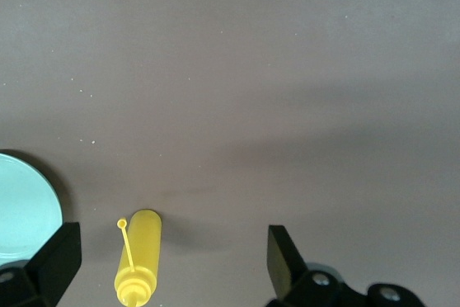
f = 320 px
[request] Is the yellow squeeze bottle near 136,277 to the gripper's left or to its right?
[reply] left
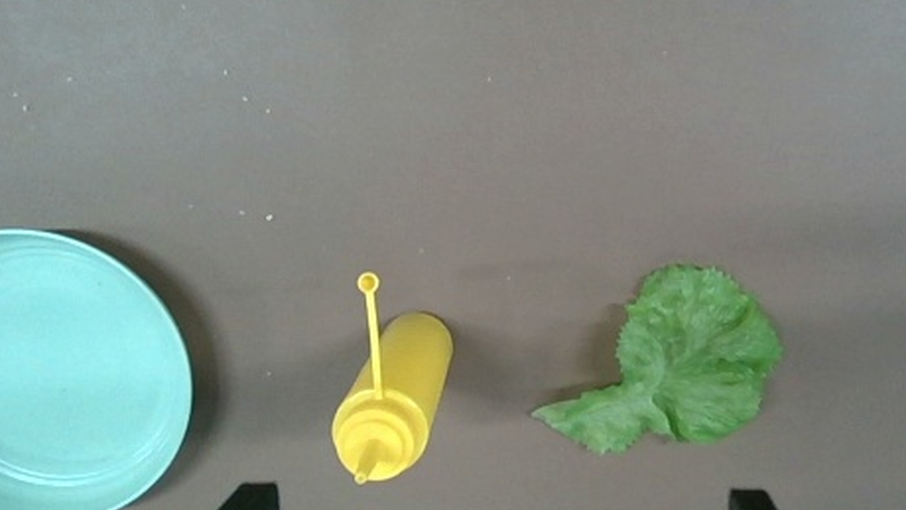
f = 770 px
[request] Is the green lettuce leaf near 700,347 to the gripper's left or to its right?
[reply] right
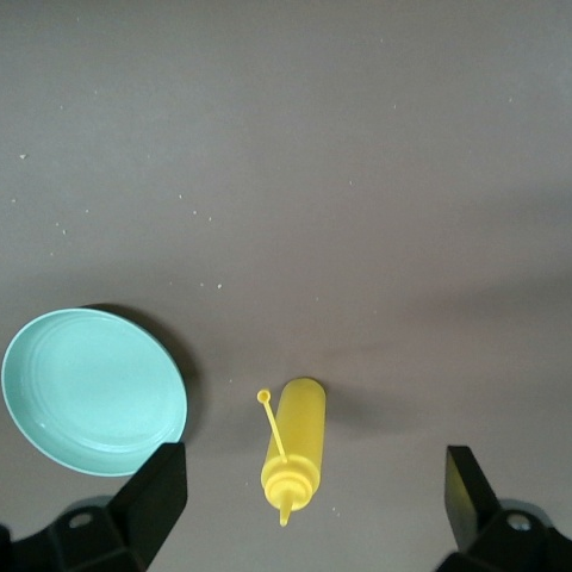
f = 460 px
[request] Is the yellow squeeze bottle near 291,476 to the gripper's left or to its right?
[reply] left
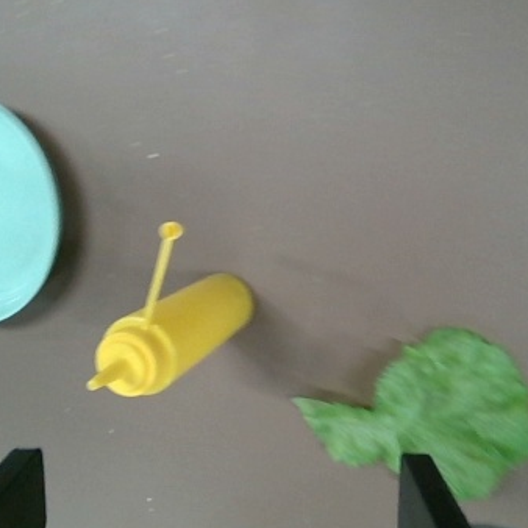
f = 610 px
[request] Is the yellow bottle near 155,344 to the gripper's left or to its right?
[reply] left
